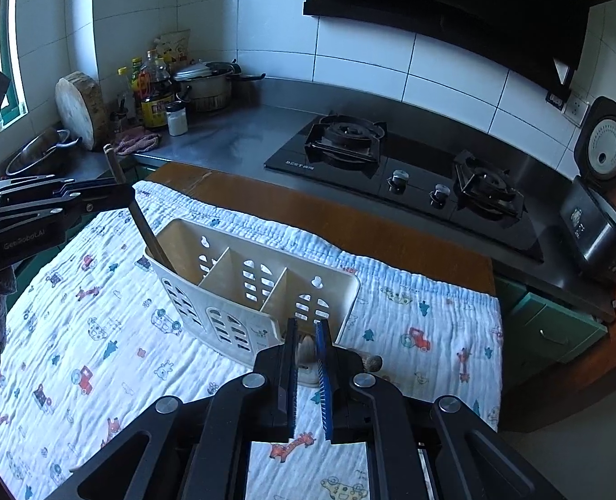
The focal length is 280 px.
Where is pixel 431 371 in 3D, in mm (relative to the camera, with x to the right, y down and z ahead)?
(160, 156, 311)

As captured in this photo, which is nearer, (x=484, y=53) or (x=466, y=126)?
(x=484, y=53)

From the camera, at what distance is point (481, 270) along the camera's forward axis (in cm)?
45.2

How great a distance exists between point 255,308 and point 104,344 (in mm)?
223

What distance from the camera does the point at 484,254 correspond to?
19.97 inches

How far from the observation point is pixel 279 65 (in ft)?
2.883

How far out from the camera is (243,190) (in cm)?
55.0

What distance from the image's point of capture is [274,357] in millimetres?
88

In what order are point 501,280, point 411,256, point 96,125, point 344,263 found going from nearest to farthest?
point 344,263
point 411,256
point 501,280
point 96,125

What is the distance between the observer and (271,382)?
74mm

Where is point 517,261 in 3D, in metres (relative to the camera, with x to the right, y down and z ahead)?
(0.477, 0.022, 0.505)

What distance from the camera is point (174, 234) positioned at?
26.3 cm

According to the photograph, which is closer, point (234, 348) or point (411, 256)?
point (234, 348)

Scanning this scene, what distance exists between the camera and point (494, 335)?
35.1 centimetres

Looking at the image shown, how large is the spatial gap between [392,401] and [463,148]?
3.275 feet

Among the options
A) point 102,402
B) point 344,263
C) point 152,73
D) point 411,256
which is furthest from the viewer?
point 152,73

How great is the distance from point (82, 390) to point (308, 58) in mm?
1090

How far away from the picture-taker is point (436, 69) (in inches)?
27.54

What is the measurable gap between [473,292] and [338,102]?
2.576 ft

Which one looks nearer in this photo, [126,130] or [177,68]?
[126,130]

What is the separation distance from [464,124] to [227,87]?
845 millimetres

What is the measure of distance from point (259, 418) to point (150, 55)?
3.308 ft

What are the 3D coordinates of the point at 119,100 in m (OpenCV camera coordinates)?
(-0.633, -0.516, 0.684)
